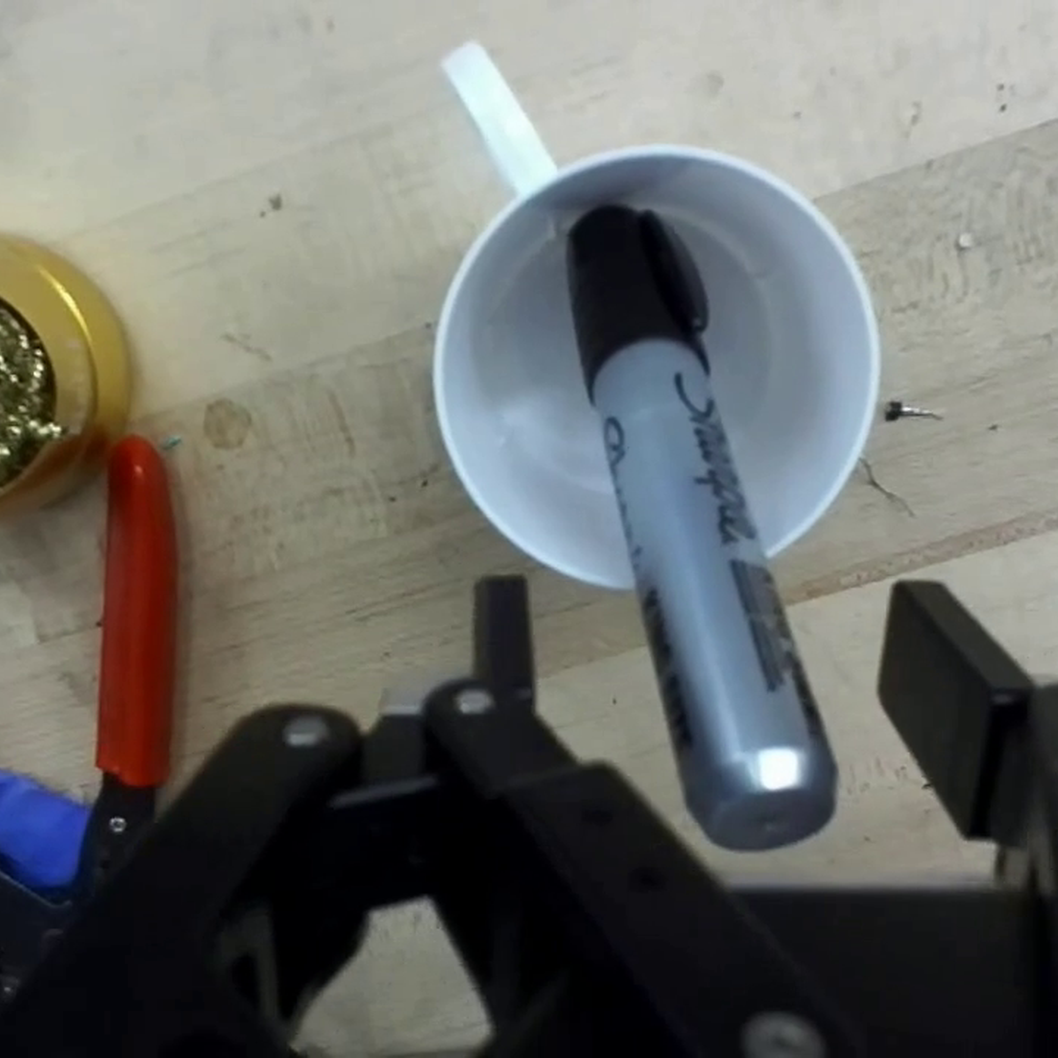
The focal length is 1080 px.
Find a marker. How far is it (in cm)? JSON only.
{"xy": [701, 487], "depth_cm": 16.9}
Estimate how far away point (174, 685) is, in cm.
28.1
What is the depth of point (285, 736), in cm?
11.4
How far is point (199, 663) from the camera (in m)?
0.280
